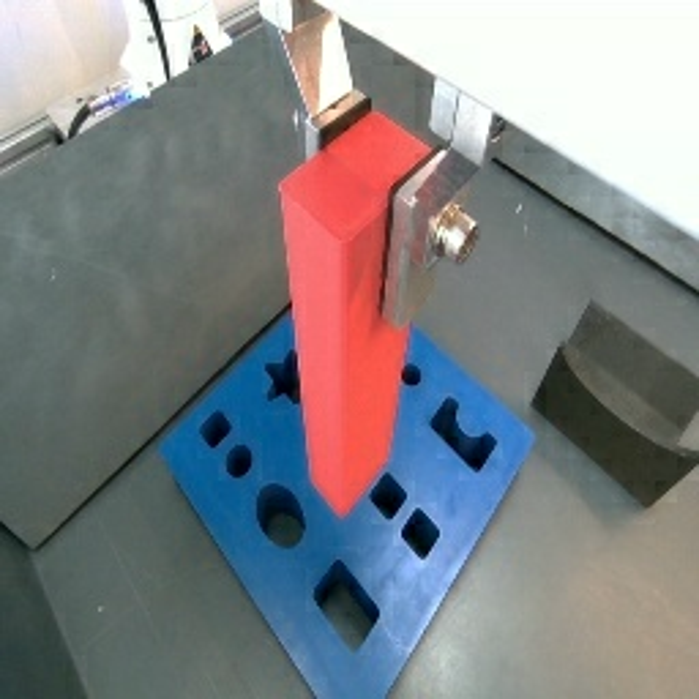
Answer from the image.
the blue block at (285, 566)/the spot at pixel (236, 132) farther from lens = spot at pixel (236, 132)
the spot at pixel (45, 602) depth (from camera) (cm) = 35.4
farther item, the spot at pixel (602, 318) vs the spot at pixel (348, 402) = spot at pixel (602, 318)
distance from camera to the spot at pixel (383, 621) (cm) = 29.9
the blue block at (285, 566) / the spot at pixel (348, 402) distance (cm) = 19.2
